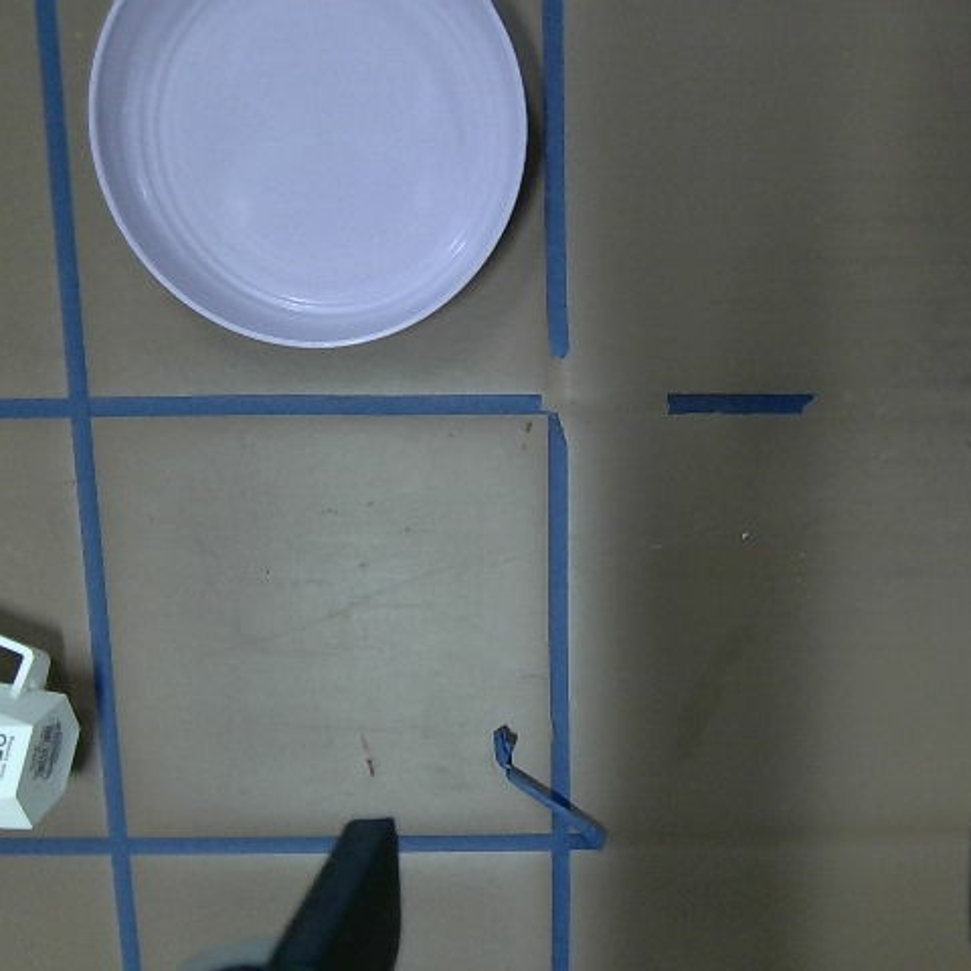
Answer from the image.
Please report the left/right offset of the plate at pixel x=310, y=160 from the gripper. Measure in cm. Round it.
left: 16

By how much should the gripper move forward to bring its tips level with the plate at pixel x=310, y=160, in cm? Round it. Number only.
31

